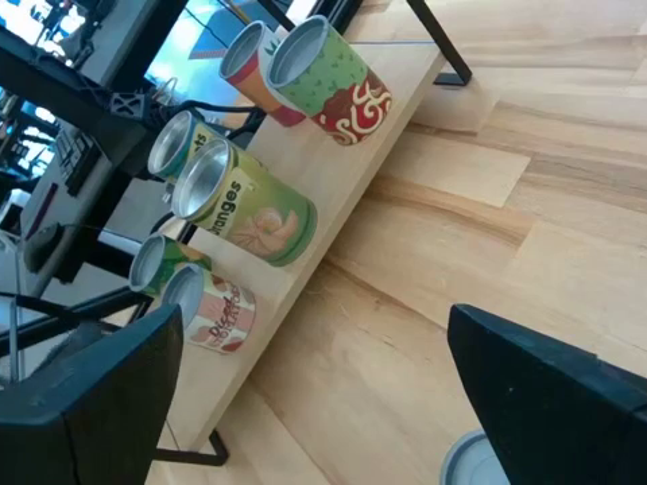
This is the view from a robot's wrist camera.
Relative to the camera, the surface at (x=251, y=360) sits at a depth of 36.0 cm.
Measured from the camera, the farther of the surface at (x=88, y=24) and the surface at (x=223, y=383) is the surface at (x=88, y=24).
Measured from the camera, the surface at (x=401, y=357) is 32.0 cm away.
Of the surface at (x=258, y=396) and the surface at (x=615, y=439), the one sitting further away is the surface at (x=258, y=396).
